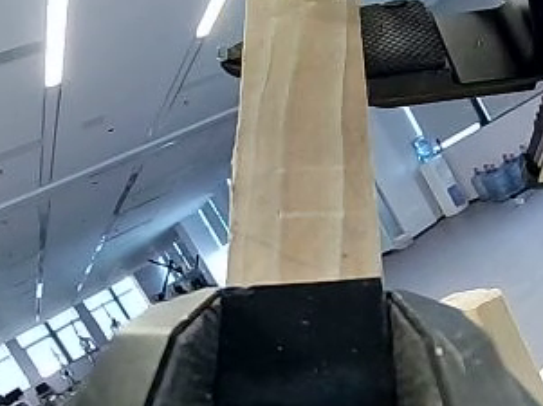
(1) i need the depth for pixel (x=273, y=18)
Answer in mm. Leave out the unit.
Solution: 127
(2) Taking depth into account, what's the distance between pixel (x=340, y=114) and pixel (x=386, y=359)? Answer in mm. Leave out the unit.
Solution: 53
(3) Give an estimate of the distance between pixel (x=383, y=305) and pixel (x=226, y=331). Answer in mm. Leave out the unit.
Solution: 27
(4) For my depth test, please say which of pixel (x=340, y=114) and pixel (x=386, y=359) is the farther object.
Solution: pixel (x=340, y=114)
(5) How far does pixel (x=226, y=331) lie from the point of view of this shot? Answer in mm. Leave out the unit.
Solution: 90
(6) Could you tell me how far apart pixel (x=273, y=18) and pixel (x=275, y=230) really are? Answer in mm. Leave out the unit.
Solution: 46
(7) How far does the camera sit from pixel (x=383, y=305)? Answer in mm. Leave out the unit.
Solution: 88
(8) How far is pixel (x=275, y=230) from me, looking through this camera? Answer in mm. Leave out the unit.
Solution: 122
